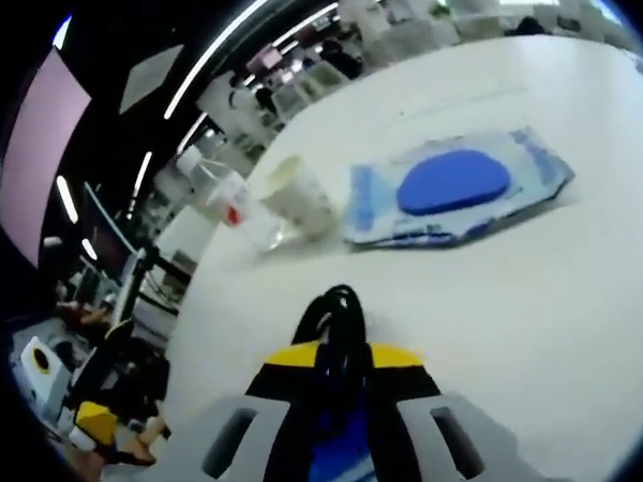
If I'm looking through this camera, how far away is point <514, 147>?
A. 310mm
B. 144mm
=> B
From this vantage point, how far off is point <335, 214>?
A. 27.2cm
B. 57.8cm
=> A
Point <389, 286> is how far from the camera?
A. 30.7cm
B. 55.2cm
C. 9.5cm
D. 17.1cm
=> D
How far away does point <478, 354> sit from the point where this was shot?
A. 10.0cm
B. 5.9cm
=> A
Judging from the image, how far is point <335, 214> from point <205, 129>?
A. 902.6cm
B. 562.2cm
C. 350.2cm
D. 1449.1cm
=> B
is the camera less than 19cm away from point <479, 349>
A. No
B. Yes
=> B
